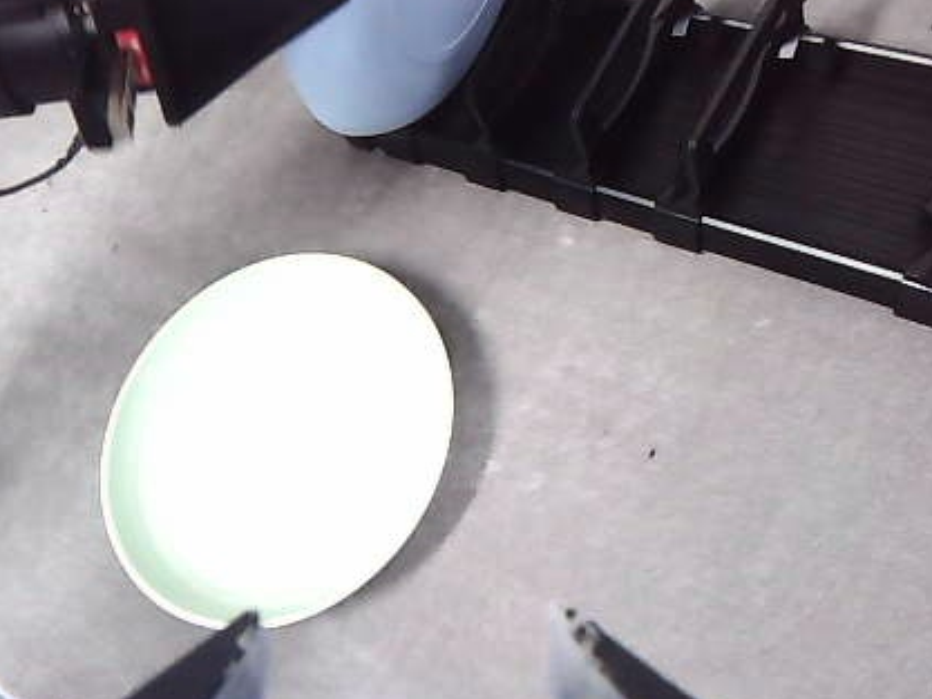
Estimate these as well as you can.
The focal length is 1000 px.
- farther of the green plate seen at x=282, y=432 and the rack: the green plate
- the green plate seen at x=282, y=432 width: 20 cm
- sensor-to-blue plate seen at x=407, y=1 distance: 41 cm
